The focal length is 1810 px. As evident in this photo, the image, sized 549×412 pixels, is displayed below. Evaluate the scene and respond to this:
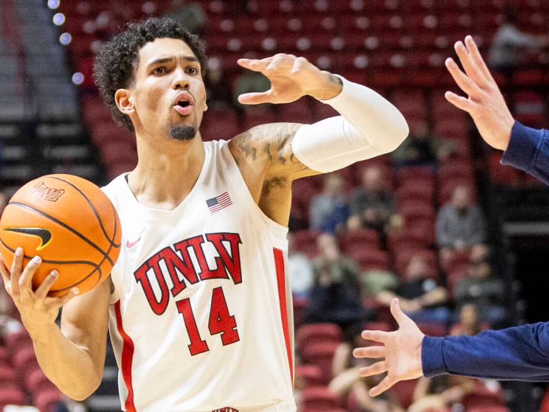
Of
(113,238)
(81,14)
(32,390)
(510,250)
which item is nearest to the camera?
(113,238)

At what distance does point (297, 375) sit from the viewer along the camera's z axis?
632 inches

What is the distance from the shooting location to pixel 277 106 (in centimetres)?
2377

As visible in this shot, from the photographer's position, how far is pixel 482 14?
91.8 ft

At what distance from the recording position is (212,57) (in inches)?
1008

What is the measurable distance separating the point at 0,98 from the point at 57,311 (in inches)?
762

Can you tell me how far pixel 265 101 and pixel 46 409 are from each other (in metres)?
10.3

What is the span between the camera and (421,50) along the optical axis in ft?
84.5

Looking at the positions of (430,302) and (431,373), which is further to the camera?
(430,302)

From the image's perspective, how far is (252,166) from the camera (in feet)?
22.7

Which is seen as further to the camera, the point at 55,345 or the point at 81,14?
the point at 81,14

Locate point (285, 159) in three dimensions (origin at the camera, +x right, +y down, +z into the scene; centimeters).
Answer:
(4, -17, 677)

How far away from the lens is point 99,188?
6667 mm

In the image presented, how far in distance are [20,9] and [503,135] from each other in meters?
23.3

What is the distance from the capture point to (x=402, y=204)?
831 inches

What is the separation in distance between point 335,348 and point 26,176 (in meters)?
6.83

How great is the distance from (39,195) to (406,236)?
13910 millimetres

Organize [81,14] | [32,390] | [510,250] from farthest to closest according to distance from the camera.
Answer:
[81,14], [510,250], [32,390]

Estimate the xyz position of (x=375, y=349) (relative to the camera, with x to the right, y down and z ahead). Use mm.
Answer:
(374, 529, 6649)

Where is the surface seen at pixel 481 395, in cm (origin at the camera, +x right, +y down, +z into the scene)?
(187, 171, 1630)

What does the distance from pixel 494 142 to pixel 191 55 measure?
5.50 feet

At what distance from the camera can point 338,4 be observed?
93.9 feet

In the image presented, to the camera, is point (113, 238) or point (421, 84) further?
point (421, 84)
